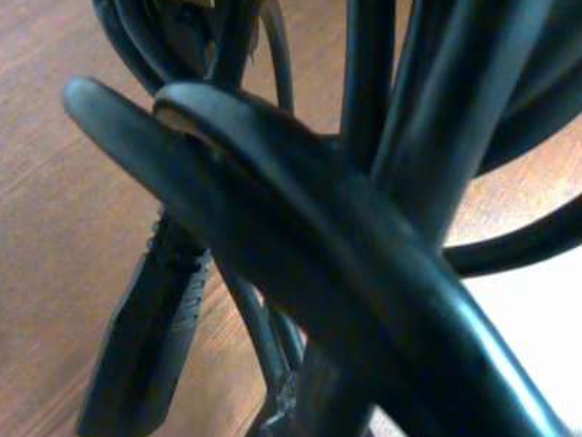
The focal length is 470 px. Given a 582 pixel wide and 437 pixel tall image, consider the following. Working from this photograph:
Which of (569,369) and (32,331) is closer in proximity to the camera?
(32,331)

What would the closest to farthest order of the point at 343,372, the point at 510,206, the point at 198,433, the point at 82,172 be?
the point at 343,372 < the point at 198,433 < the point at 82,172 < the point at 510,206

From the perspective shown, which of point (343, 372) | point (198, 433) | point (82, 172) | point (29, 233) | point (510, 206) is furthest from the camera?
point (510, 206)

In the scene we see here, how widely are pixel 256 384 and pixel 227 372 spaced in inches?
0.85

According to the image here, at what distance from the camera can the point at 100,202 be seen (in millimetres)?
375

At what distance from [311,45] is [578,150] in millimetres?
304

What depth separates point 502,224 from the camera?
1.382 ft

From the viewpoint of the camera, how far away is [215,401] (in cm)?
31.6

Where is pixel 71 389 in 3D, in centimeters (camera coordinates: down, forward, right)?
(11.1, 30.9, -14.1)

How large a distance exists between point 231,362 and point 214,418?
0.126 ft

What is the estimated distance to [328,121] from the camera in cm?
44.8

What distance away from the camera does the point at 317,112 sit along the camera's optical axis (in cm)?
45.1

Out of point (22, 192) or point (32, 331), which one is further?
point (22, 192)

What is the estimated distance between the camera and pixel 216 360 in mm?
329

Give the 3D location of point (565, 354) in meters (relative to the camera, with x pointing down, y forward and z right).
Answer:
(0.112, 0.369, 0.226)

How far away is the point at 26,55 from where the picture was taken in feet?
1.427

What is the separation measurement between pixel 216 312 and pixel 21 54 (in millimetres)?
297

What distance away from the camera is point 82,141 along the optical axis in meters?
0.399

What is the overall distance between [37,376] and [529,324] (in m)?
0.368

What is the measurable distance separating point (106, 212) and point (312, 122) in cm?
19.7

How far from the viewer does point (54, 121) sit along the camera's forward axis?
0.405 meters

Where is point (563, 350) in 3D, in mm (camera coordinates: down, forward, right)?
(109, 370, 225)

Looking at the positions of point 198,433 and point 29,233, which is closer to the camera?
point 198,433
